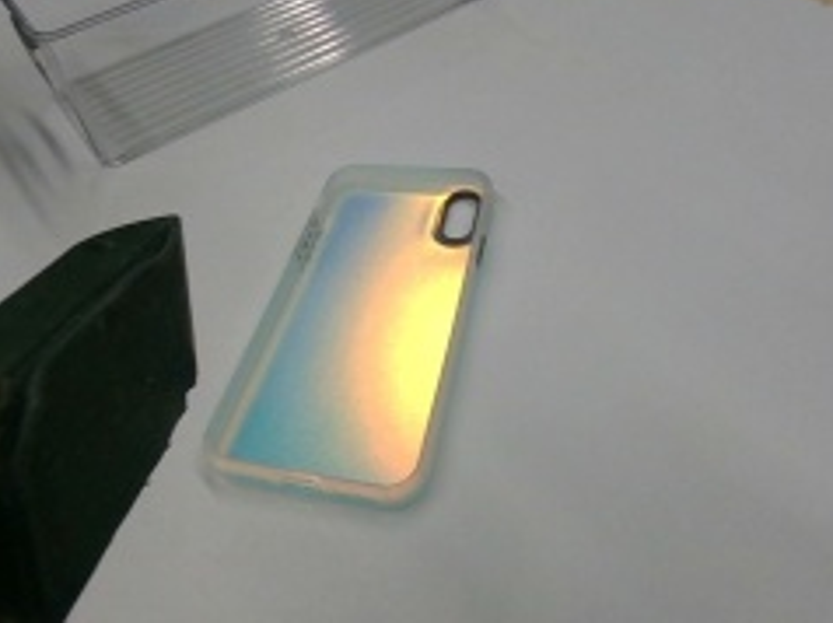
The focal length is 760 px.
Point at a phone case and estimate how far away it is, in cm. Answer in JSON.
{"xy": [330, 404], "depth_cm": 25.6}
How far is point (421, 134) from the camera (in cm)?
36.4
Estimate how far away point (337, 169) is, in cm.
34.7
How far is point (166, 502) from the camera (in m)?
0.234
